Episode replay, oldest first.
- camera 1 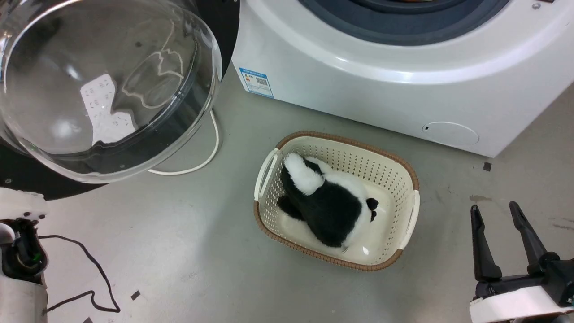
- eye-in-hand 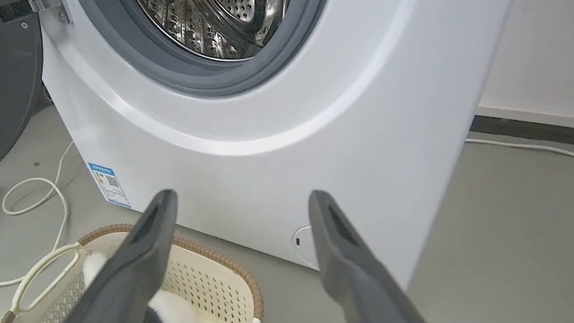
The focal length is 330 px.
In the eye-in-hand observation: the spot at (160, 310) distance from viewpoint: 15.0 in.
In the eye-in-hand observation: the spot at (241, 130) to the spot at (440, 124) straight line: 8.9 in.
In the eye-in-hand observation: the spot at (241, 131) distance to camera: 17.6 in.
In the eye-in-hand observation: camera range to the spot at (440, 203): 15.4 in.
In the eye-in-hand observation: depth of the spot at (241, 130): 17.6 in.
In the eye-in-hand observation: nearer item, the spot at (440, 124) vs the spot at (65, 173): The spot at (440, 124).
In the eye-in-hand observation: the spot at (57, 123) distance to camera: 41.5 in.
